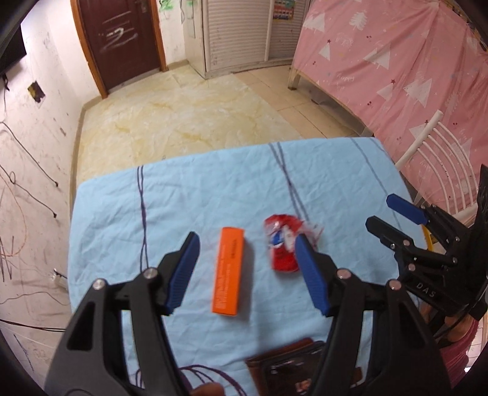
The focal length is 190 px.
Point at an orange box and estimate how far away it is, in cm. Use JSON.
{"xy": [228, 271], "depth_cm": 17.1}
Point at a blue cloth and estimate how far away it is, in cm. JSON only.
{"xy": [213, 189], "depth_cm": 24.0}
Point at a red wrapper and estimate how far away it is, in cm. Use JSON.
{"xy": [282, 244], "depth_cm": 18.2}
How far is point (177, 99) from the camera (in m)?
1.511
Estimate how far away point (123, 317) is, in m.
0.148
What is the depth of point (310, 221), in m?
0.227
